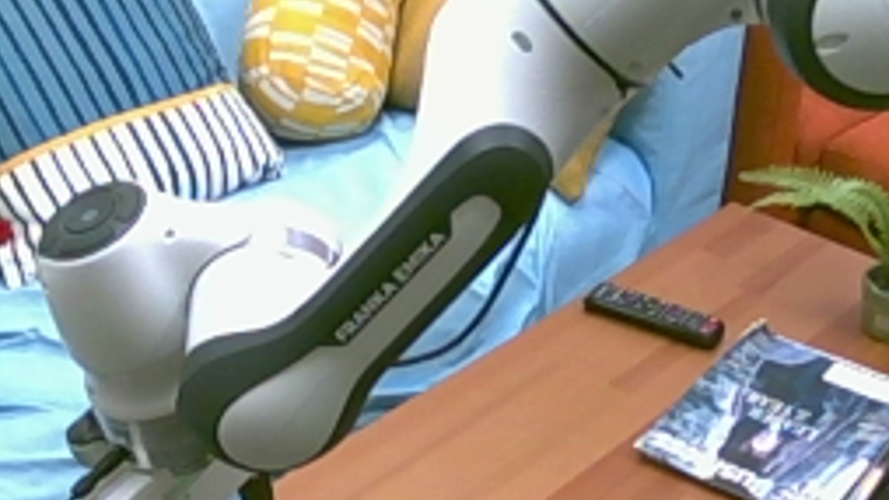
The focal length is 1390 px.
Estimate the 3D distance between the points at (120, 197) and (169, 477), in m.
0.202
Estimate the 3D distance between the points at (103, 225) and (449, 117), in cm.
21.9
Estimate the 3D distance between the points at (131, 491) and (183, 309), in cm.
13.6
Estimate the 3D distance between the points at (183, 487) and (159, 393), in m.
0.101
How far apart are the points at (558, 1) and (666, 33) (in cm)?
5.9
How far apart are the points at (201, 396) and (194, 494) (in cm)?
19.9
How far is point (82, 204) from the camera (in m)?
0.816
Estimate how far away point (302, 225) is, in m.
0.838
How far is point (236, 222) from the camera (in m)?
0.824
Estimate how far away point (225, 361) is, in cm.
75.1
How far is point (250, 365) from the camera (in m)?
0.748
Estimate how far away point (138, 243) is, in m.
0.791
